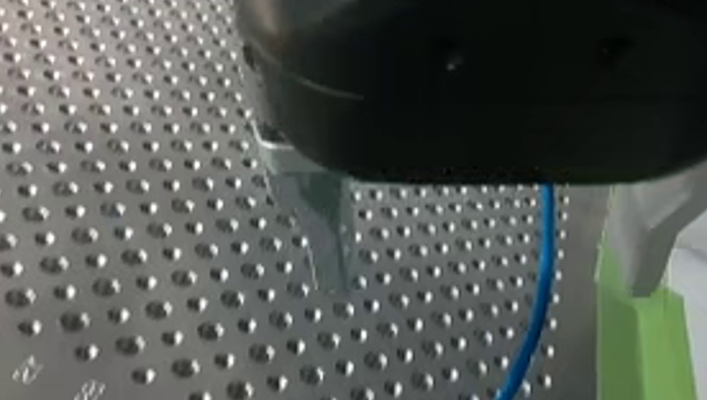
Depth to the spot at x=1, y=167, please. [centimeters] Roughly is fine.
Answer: roughly 32 cm
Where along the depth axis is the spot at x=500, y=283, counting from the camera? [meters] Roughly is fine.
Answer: roughly 0.36 m
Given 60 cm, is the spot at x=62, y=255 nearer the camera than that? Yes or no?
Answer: yes
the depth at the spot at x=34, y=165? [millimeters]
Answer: roughly 329 mm
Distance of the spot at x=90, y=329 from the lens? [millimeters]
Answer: roughly 269 mm
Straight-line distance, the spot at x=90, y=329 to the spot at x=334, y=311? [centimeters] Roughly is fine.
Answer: roughly 9 cm
